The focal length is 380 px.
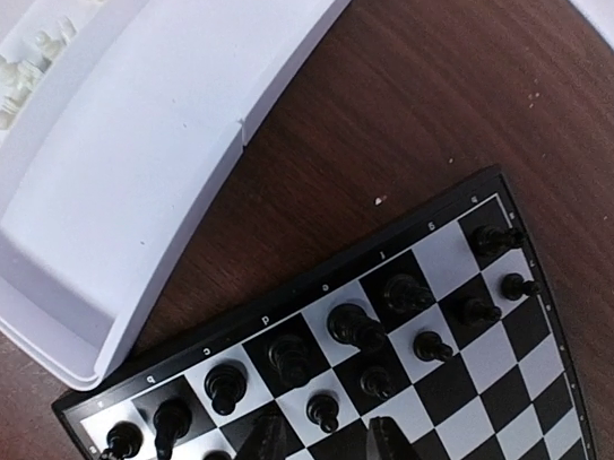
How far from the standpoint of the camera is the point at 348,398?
0.17 meters

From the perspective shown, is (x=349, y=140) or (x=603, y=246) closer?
(x=349, y=140)

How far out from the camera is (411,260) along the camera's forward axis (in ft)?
0.61

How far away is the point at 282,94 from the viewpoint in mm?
200

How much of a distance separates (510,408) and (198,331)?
0.18 meters

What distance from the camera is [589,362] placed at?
0.22 metres

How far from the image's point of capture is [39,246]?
0.17 m

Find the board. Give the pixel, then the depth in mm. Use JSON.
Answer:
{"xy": [495, 382], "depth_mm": 189}

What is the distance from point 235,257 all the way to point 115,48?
0.14m

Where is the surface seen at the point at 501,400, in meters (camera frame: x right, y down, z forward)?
(0.113, 0.100, 0.189)

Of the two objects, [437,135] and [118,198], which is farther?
[437,135]

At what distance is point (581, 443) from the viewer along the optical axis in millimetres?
197

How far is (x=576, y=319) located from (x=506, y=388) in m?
0.09

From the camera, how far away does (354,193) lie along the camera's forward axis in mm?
202

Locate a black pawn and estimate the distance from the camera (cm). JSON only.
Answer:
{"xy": [325, 411], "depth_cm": 16.6}

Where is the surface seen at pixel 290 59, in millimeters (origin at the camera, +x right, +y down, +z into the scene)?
(-8, -78, 165)

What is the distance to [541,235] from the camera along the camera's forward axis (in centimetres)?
22.0

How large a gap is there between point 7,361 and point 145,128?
154mm
